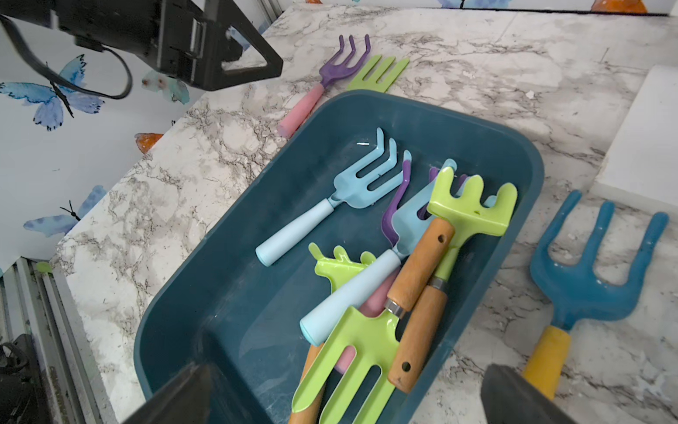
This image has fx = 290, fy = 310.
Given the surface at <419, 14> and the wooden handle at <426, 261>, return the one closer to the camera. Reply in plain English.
Between the surface at <419, 14> and the wooden handle at <426, 261>, the one that comes first in depth is the wooden handle at <426, 261>.
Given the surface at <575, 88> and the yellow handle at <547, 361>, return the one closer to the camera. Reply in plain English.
Between the surface at <575, 88> and the yellow handle at <547, 361>, the one that comes first in depth is the yellow handle at <547, 361>.
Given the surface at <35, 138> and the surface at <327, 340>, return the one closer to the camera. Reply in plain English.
Between the surface at <35, 138> and the surface at <327, 340>, the one that comes first in depth is the surface at <327, 340>.
